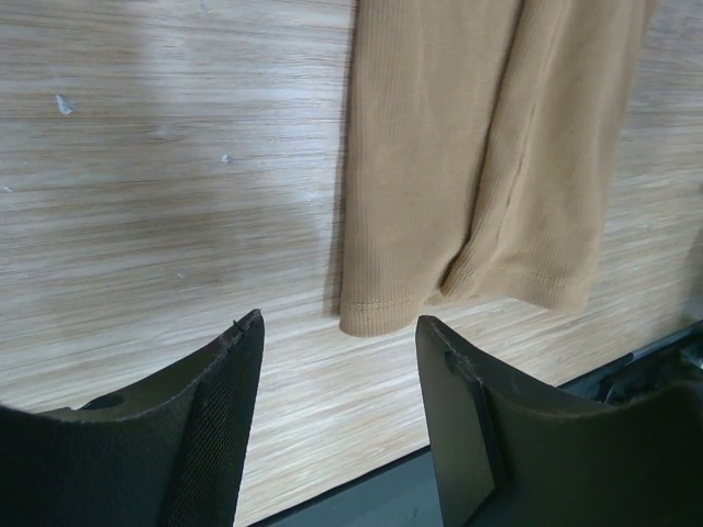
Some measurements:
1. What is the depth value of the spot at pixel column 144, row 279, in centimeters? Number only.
14.3
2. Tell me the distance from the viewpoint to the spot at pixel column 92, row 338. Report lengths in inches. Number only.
5.6
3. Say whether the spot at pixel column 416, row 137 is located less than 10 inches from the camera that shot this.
yes
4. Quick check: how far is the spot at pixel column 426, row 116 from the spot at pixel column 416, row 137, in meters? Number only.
0.009
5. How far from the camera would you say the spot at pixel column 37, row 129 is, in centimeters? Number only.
11.2
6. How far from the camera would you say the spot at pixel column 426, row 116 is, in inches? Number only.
6.8
